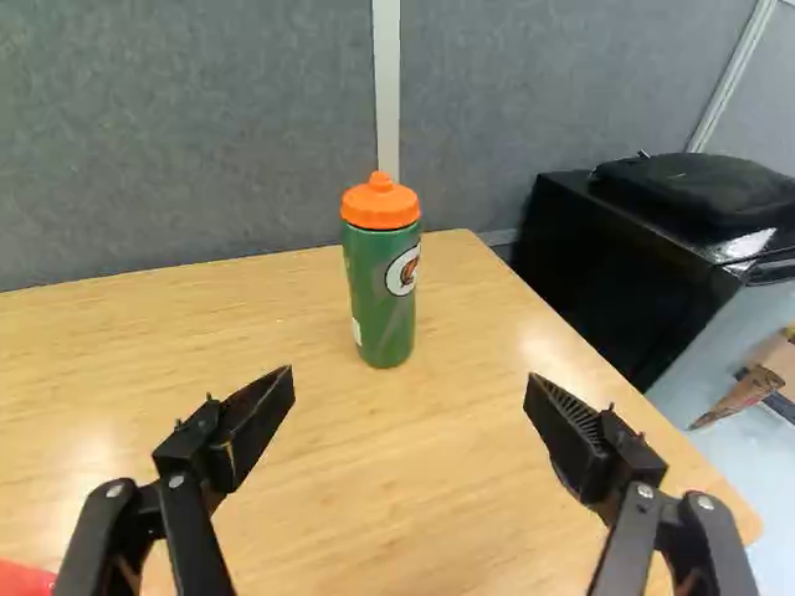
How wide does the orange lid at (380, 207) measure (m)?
It's about 0.065 m across.

